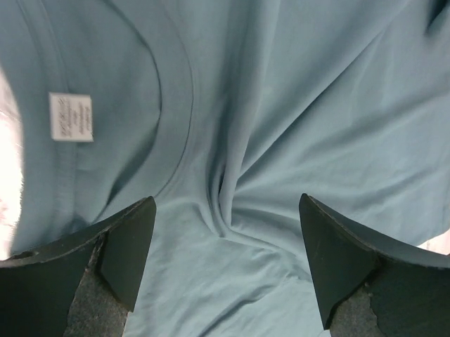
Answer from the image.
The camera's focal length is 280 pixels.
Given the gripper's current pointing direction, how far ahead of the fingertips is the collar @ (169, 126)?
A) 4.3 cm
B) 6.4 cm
B)
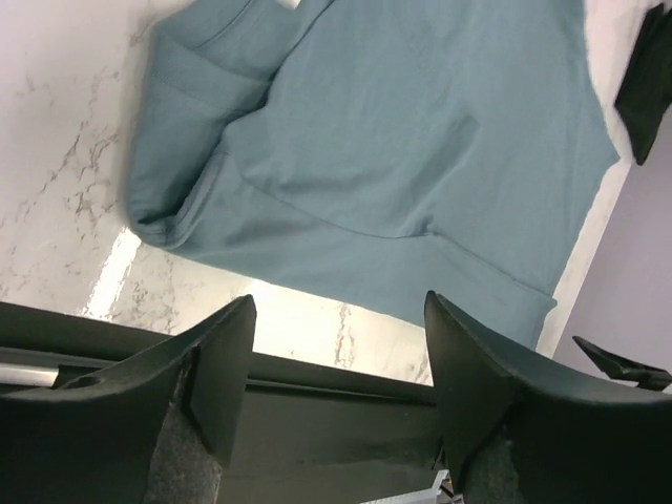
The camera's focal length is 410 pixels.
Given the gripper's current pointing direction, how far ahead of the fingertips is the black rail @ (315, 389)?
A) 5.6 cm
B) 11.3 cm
A)
